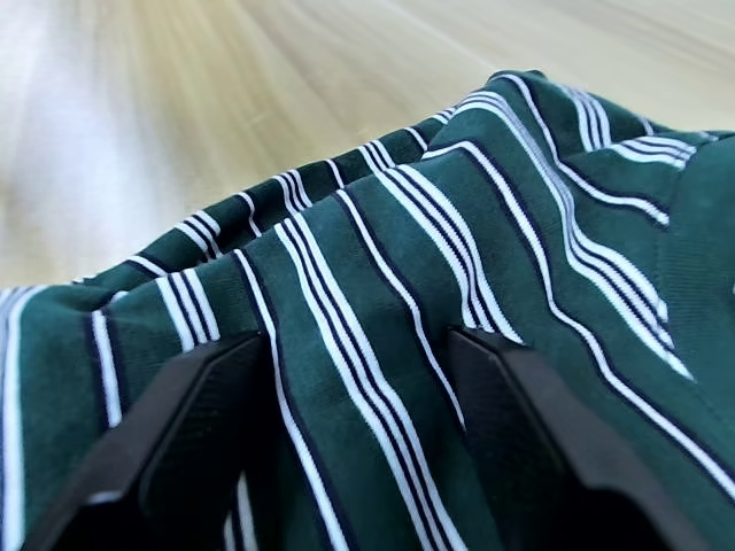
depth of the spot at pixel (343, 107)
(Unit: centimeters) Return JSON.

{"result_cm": 17.6}

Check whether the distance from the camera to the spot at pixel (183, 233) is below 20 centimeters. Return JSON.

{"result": true}

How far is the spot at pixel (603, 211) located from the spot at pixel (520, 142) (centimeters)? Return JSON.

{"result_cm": 3.7}

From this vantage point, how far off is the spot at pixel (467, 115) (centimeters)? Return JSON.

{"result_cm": 13.4}

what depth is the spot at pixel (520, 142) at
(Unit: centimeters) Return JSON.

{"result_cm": 12.6}

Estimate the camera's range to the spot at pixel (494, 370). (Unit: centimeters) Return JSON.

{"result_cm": 7.1}

